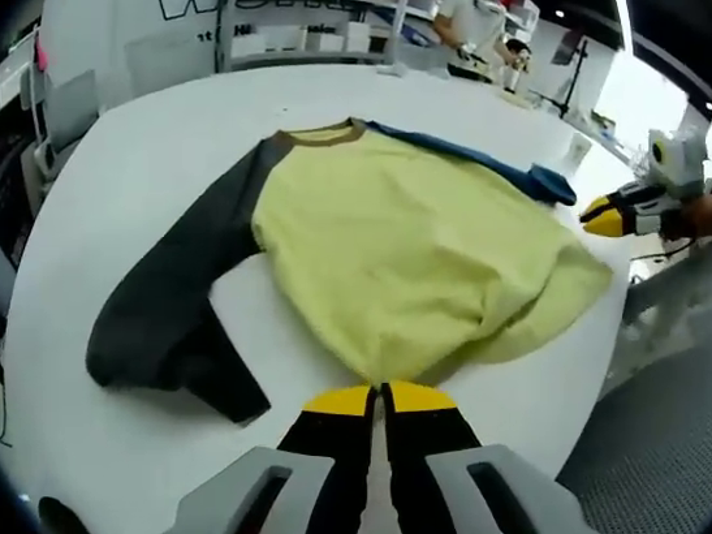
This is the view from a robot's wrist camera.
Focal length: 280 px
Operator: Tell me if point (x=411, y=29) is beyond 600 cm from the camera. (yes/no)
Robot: No.
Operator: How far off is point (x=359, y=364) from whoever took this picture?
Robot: Approximately 13.5 cm.
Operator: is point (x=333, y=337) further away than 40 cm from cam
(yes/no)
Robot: No.
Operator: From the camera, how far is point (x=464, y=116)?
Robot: Approximately 57.3 cm.
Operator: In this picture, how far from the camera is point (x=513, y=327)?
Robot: Approximately 18.4 cm.
